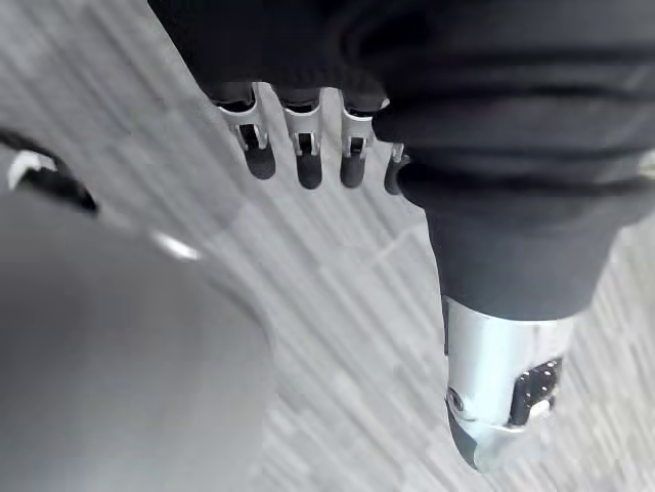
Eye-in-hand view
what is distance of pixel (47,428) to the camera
Around 18.9 cm.
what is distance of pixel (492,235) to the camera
Around 6.6 cm.
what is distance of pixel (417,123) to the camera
Around 6.3 cm.
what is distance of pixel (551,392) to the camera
Around 8.7 cm.
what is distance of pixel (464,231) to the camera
Around 7.0 cm.
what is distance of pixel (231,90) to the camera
Around 10.9 cm.
